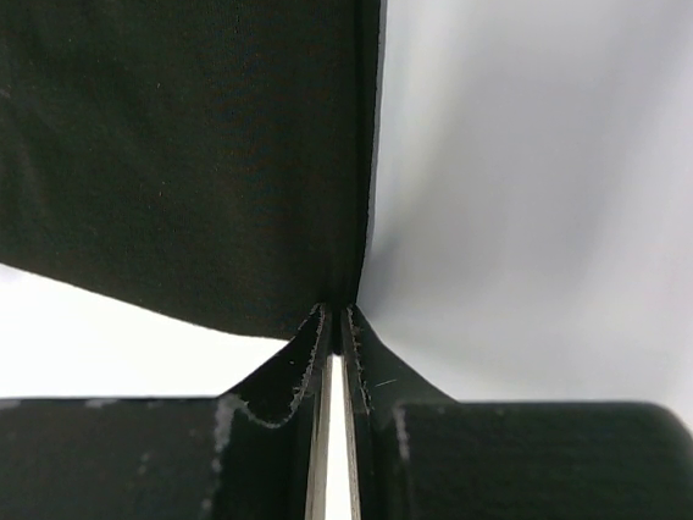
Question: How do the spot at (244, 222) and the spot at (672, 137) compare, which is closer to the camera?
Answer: The spot at (672, 137).

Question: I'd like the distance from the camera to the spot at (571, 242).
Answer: Approx. 4.3 in.

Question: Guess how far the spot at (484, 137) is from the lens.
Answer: Approx. 4.3 in.

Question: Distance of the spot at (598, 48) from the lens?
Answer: Approx. 3.7 in.

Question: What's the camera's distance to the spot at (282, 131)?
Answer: Approx. 4.9 in.

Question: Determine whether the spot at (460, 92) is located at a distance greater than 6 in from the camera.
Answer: Nope.

